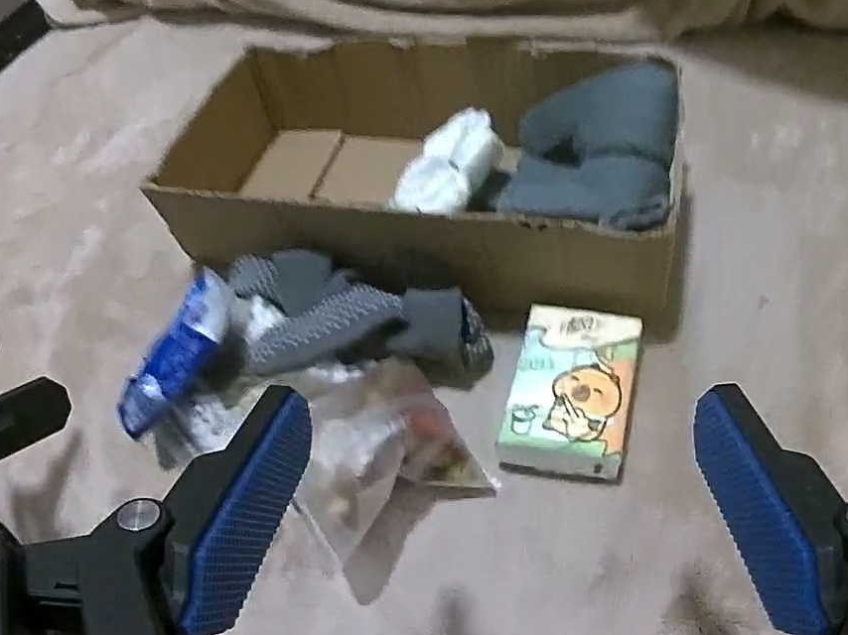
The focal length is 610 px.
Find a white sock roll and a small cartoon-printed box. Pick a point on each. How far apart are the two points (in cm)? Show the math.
White sock roll: at (448, 173), depth ≈ 29.2 cm
Small cartoon-printed box: at (577, 392), depth ≈ 21.9 cm
Difference across the image ≈ 10.2 cm
Depth difference = 29.2 − 21.9 = 7.3 cm
Total distance = √(difference across the image² + depth difference²) = √(10.2² + 7.3²) = 12.5 cm
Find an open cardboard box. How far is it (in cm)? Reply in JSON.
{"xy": [411, 232], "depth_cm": 24.1}
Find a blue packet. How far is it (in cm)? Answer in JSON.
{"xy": [170, 360], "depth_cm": 22.0}
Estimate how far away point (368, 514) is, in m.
0.195
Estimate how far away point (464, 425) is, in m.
0.243
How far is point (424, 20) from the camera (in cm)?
46.2
